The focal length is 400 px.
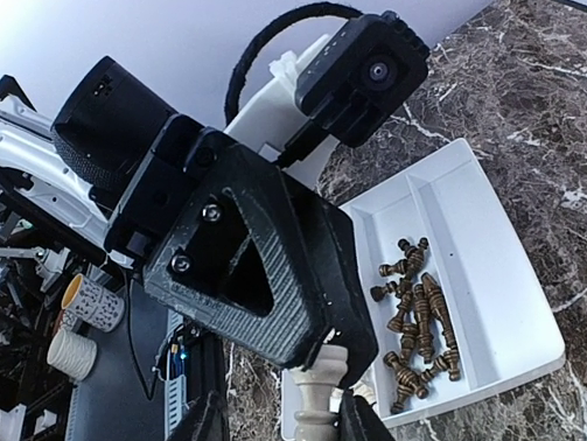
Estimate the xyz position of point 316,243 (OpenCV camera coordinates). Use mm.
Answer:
(8, 8, 138)

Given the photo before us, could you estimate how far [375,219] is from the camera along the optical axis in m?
0.485

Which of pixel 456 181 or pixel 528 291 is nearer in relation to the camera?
pixel 528 291

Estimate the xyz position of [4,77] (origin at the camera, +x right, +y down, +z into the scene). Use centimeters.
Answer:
(-30.2, -14.8, 32.3)

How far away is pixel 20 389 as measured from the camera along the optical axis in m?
2.624

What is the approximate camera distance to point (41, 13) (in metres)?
0.509

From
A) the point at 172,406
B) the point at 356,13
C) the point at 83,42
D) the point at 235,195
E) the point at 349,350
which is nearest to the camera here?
the point at 349,350

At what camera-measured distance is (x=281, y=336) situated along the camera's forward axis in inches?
3.85

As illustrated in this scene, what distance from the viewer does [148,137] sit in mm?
203

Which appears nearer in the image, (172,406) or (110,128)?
(110,128)

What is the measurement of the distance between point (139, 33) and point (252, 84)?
0.703ft

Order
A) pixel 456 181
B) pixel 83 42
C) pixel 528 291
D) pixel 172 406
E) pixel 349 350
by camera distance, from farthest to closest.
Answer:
1. pixel 83 42
2. pixel 172 406
3. pixel 456 181
4. pixel 528 291
5. pixel 349 350

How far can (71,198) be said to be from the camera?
439 mm

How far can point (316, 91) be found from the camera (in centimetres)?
14.8

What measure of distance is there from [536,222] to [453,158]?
12.8 cm

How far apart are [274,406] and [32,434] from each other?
31.76 inches

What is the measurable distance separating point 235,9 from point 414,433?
0.626m

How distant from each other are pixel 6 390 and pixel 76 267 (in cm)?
270.8

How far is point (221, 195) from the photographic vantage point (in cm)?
13.6

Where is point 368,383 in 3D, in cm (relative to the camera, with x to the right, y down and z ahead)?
(7.2, 15.5, 35.5)

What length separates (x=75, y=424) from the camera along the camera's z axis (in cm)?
68.2

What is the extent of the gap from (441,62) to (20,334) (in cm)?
374.5

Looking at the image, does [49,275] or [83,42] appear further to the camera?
[49,275]
